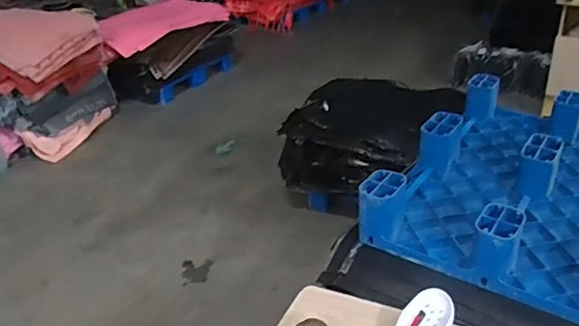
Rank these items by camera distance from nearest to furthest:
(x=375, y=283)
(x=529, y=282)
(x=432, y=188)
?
1. (x=529, y=282)
2. (x=375, y=283)
3. (x=432, y=188)

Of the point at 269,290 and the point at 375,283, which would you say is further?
the point at 269,290

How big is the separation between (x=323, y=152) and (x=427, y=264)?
110.6 centimetres

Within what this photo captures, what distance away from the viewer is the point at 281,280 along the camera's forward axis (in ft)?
6.686

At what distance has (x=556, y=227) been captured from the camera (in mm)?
1114

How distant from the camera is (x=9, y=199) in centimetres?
258.2

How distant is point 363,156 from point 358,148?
5.2 centimetres

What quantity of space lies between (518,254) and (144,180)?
6.831 ft

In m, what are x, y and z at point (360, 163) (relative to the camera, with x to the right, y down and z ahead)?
(0.287, 0.001, 2.037)

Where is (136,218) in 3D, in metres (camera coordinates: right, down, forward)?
(-0.695, 0.259, 2.433)

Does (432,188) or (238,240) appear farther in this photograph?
(238,240)

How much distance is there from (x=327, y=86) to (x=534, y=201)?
125.9 centimetres

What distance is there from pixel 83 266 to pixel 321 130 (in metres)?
1.115

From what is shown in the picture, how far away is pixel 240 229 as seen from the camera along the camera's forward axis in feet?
7.991

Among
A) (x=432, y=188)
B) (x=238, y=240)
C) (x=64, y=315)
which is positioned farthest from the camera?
(x=238, y=240)

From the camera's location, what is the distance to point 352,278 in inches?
43.93

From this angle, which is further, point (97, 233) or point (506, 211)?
point (97, 233)

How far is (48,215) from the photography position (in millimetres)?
2416

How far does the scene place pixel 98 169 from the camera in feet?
9.263

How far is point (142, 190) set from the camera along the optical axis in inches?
103.68

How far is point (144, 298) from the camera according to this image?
78.36 inches

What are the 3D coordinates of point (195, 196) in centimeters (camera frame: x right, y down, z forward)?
(-45.7, 17.0, 258.5)

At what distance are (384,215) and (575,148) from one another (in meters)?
0.660
